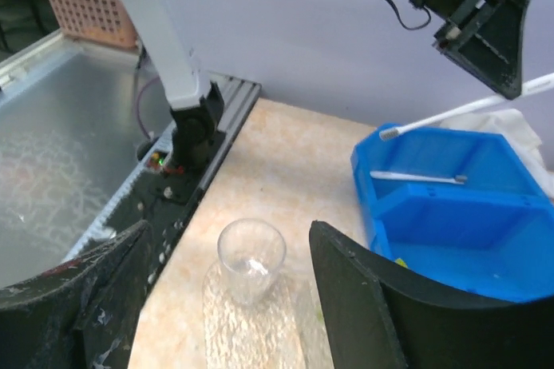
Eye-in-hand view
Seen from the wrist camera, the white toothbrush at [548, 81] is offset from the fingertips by 0.301 m right.
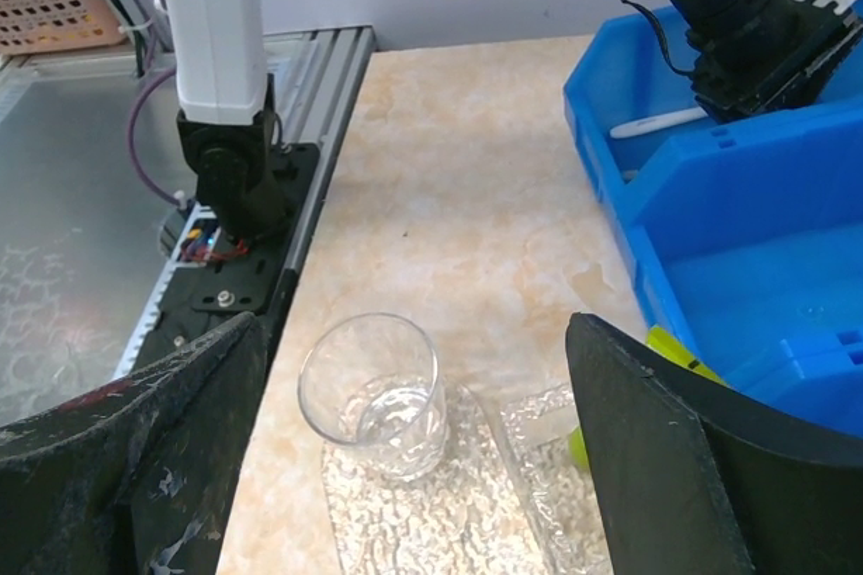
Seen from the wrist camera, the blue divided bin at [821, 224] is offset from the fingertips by 0.290 m right.
